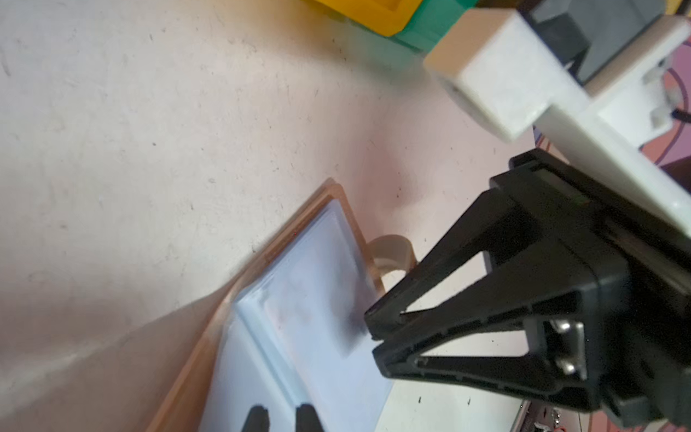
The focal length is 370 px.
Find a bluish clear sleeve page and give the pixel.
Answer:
(299, 306)

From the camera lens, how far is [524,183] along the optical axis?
0.181 meters

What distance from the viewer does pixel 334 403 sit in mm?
170

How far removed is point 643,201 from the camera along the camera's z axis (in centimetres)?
14.5

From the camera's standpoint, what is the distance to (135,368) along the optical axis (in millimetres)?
98

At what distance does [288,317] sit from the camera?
0.488 feet

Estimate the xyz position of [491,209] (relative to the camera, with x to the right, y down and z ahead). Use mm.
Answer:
(62, -2, 178)

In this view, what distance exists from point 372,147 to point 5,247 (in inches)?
6.99

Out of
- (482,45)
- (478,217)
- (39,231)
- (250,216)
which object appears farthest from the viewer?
(478,217)

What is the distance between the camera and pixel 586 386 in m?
0.161

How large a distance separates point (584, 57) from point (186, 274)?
0.133m

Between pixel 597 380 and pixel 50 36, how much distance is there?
214mm

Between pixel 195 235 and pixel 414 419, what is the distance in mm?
186

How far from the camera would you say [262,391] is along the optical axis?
0.135 metres

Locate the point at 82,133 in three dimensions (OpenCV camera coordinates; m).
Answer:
(-0.071, -0.021, 0.089)

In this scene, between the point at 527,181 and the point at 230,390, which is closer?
the point at 230,390

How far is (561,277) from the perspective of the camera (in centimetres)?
14.3

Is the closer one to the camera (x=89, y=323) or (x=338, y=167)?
(x=89, y=323)
